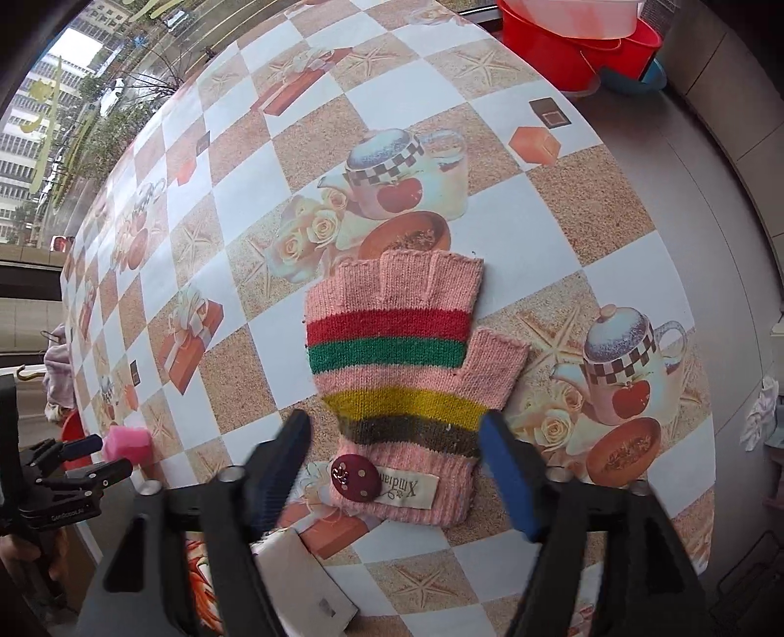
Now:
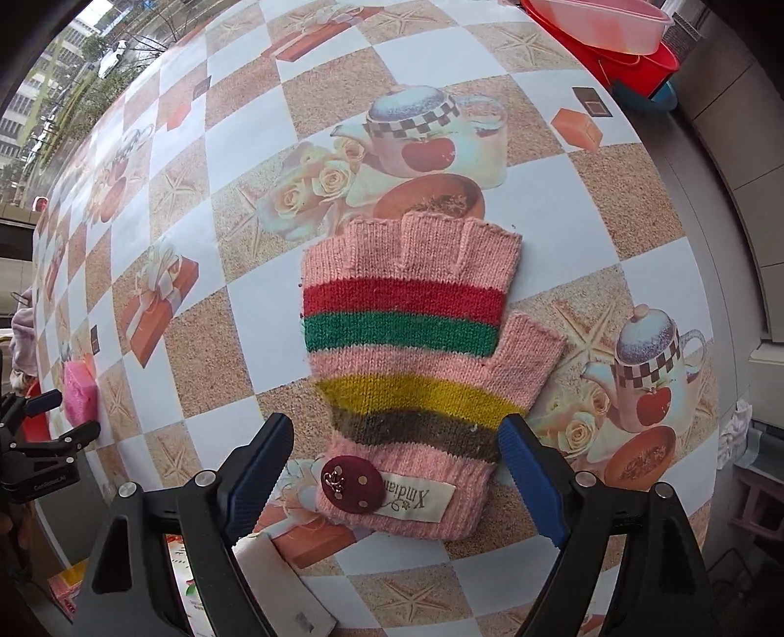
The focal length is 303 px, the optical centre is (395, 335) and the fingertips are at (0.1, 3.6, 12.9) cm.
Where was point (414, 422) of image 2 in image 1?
[402, 425]
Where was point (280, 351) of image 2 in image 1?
[295, 373]
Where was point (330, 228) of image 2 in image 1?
[325, 270]
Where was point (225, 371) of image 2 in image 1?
[252, 393]
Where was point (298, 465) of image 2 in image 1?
[316, 466]
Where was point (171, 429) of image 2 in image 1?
[210, 445]
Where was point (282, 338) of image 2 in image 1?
[296, 364]
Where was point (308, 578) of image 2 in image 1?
[331, 568]
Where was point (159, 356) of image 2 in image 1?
[195, 384]
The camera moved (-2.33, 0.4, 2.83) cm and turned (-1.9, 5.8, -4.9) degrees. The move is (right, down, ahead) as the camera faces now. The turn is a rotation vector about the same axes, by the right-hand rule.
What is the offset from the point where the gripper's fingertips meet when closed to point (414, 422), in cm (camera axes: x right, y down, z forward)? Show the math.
Same point in image 1: (402, 425)
Lens distortion: small
Corrected for the turn = (402, 425) rotated by (1.9, -5.8, 4.9) degrees = (364, 413)
Shift in x = 364 − 414 = -50 px
Pixels from centre = 364 − 395 = -31 px
Depth = (focal length × move right − pixels from centre × move ahead) / shift = (303 × (-2.33) − (-31) × 2.83) / (-50) = (-705.99 − (-87.73)) / (-50) = -618.26 / (-50) = 12.4 cm
Right of the camera = (x − centre x) × depth / focal length = (414 − 395) × 12.4 / 303 = 0.8 cm
Down from the camera = (y − centre y) × depth / focal length = (422 − 335) × 12.4 / 303 = 3.6 cm
From the fingertips = (right, down, depth) − fingertips = (0.8, 3.6, 12.4) − (0.1, 3.6, 12.9) = (0.7, 0.0, -0.5) cm
Between the fingers? yes
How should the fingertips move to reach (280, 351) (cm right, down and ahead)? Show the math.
Same point in image 1: (295, 373)
Lens distortion: small
Corrected for the turn = (295, 373) rotated by (1.9, -5.8, 4.9) degrees = (257, 354)
Shift in x = 257 − 280 = -23 px
Pixels from centre = 257 − 395 = -138 px
Depth = (focal length × move right − pixels from centre × move ahead) / shift = (303 × (-2.33) − (-138) × 2.83) / (-23) = (-705.99 − (-390.54)) / (-23) = -315.45 / (-23) = 13.7 cm
Right of the camera ≈ -5.5 cm
Down from the camera ≈ 0.8 cm
From the fingertips = (right, down, depth) − fingertips = (-5.5, 0.8, 13.7) − (0.1, 3.6, 12.9) = (-5.6, -2.8, 0.8) cm
Between the fingers? no
